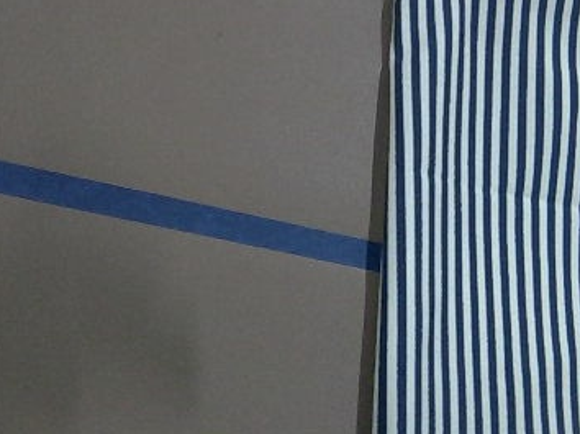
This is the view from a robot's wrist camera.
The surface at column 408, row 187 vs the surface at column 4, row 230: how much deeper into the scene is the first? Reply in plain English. The gap is 4.0 cm.
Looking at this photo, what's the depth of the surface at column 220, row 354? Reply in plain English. Around 23.4 cm.
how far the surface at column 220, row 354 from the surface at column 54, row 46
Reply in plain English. 11.1 cm or so.
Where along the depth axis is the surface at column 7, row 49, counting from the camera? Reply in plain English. About 23.6 cm from the camera.
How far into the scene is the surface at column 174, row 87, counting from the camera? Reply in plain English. Estimated at 25.0 cm.
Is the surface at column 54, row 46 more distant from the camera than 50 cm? no
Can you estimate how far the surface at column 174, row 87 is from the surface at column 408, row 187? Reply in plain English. Approximately 8.7 cm.
